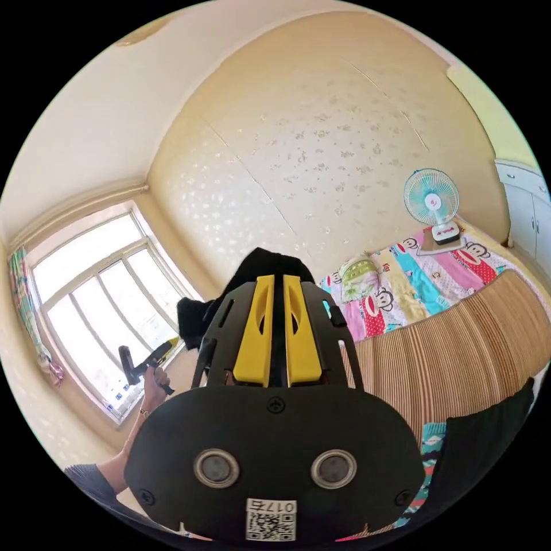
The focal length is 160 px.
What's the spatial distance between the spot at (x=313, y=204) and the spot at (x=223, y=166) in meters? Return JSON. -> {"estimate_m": 0.94}
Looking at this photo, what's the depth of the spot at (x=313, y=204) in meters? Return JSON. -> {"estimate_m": 1.21}
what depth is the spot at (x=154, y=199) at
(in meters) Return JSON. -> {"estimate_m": 1.75}
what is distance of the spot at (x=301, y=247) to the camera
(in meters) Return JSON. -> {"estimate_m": 1.45}
